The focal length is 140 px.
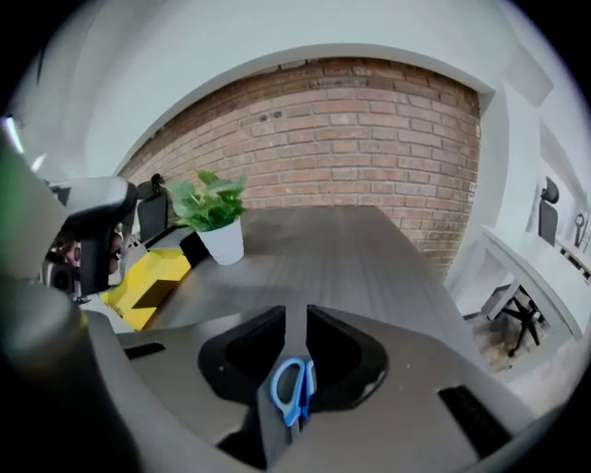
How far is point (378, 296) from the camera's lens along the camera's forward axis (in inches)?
7.85

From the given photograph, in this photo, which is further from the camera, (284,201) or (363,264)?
(284,201)

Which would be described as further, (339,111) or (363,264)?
(339,111)

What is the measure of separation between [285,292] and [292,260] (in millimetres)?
90

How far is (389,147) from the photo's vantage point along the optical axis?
0.453m

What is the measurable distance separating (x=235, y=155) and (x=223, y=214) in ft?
1.691

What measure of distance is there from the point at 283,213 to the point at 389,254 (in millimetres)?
432

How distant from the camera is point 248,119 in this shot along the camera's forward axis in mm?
509

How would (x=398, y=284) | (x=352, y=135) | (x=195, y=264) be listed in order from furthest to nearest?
(x=352, y=135) > (x=195, y=264) > (x=398, y=284)

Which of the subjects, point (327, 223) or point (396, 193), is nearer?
point (327, 223)

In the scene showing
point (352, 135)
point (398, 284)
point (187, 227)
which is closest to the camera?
point (398, 284)

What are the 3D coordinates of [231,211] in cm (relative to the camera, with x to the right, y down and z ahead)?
(-13.3, -5.6, 26.7)

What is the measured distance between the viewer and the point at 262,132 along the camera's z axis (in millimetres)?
531

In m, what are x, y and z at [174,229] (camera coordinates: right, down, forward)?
(-0.443, -0.033, 0.416)

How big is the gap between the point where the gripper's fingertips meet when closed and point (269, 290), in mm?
143

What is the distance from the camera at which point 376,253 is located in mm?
294

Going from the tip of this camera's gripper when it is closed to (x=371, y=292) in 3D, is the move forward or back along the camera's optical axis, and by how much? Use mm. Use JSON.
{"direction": "forward", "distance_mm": 101}

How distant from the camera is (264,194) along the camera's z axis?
2.212ft

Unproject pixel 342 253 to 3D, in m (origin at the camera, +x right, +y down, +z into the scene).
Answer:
(0.105, 0.034, 0.311)

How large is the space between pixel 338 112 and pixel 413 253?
22.70 inches

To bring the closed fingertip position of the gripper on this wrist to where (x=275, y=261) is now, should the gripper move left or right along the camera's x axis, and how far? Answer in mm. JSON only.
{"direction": "left", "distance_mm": 40}

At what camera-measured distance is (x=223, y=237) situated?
0.276 m

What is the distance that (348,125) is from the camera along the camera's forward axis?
0.453 metres

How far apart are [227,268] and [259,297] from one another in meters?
0.128

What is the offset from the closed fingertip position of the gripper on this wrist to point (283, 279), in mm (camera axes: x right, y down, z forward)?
(-18, 25, 153)

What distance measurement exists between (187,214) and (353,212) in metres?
0.539

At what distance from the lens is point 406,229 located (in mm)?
586
